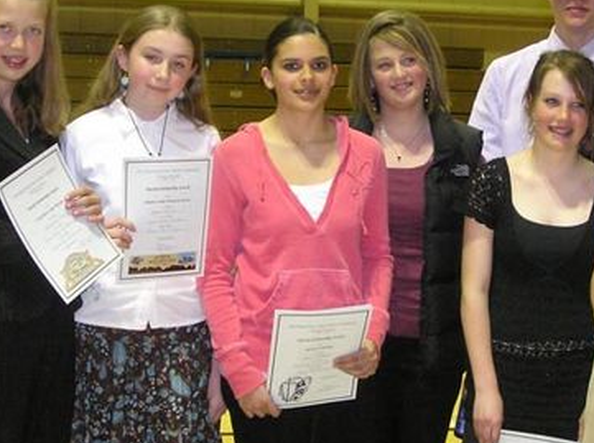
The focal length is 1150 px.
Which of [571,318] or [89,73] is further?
[89,73]

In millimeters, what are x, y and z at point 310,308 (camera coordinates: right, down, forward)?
(33, 214, 2814)

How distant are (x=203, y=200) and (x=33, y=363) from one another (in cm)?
56

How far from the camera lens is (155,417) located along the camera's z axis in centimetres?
287

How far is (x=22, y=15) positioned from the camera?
2777 mm

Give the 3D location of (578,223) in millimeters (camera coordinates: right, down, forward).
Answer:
(703, 4, 2833)

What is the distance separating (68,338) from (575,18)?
5.85 feet

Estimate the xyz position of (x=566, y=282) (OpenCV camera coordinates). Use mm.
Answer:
(673, 152, 2830)

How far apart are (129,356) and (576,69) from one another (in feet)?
4.38

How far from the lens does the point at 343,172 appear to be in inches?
114

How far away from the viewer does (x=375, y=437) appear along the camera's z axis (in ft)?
10.00

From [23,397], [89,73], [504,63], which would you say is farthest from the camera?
[89,73]

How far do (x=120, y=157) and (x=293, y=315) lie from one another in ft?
1.96

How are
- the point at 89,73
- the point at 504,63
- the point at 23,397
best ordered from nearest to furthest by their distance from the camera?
the point at 23,397, the point at 504,63, the point at 89,73

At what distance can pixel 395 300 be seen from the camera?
305 cm

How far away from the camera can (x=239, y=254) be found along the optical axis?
114 inches

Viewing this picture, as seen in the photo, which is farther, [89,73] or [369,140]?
[89,73]

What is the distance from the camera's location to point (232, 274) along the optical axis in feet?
9.49

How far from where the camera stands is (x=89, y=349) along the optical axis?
2883mm

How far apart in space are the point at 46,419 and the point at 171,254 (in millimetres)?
500

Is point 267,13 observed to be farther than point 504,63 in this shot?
Yes

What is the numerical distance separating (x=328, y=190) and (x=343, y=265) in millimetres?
195

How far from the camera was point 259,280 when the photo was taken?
2.83 m
